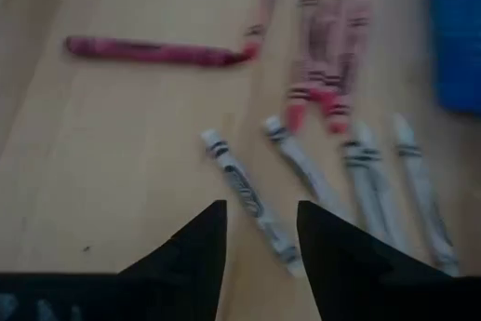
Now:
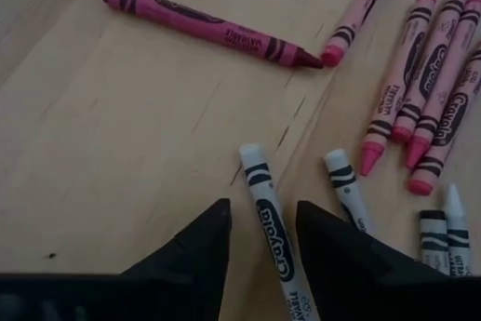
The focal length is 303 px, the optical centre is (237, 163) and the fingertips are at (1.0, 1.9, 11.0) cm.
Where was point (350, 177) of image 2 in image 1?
[285, 133]
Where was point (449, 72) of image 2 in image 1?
[340, 39]
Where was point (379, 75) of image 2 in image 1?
[289, 56]
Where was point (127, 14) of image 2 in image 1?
[87, 57]
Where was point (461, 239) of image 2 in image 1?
[374, 155]
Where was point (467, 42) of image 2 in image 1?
[347, 14]
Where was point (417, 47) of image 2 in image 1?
[312, 28]
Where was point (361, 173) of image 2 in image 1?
[292, 128]
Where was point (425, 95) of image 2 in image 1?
[327, 61]
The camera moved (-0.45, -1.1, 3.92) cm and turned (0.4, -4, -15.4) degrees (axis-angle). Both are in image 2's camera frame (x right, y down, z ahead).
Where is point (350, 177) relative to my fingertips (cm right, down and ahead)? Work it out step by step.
Match in image 1: (285, 133)
Lens distortion: small
Corrected for the turn = (285, 133) rotated by (-0.4, 4, 15.4) degrees = (313, 152)
Disparity in x = 313 - 350 = -37 px
Pixels from centre = 313 - 237 = 76 px
Depth = (focal length * move right - pixels from centre * move ahead) / disparity = (303 * (-0.45) - 76 * 3.92) / (-37) = (-136.35 - 297.92) / (-37) = -434.27 / (-37) = 11.7 cm
Right of the camera = (x - centre x) * depth / focal length = (350 - 237) * 11.7 / 303 = 4.4 cm
Down from the camera = (y - centre y) * depth / focal length = (177 - 163) * 11.7 / 303 = 0.5 cm
Offset = (right, down, depth) - fingertips = (4.4, 0.5, 11.7) - (1.0, 1.9, 11.0) = (3.4, -1.4, 0.7) cm
Between the fingers? maybe
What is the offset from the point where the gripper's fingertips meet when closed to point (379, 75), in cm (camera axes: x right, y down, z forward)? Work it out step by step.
Match in image 1: (289, 56)
Lens distortion: small
Corrected for the turn = (289, 56) rotated by (-0.4, 4, 15.4) degrees = (338, 77)
Disparity in x = 338 - 379 = -41 px
Pixels from centre = 338 - 237 = 101 px
Depth = (focal length * move right - pixels from centre * move ahead) / disparity = (303 * (-0.45) - 101 * 3.92) / (-41) = (-136.35 - 395.92) / (-41) = -532.27 / (-41) = 13.0 cm
Right of the camera = (x - centre x) * depth / focal length = (379 - 237) * 13.0 / 303 = 6.1 cm
Down from the camera = (y - centre y) * depth / focal length = (75 - 163) * 13.0 / 303 = -3.8 cm
Offset = (right, down, depth) - fingertips = (6.1, -3.8, 13.0) - (1.0, 1.9, 11.0) = (5.1, -5.7, 2.0) cm
Between the fingers? no
